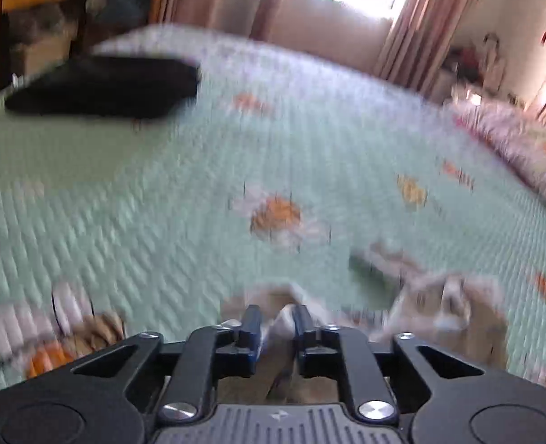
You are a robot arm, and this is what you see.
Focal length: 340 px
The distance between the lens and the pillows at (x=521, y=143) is 1.12 meters.
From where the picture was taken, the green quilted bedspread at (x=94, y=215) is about 0.35 meters away.
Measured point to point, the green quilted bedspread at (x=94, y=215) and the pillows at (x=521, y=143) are 1.51 meters apart.
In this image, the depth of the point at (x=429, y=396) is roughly 0.06 meters.
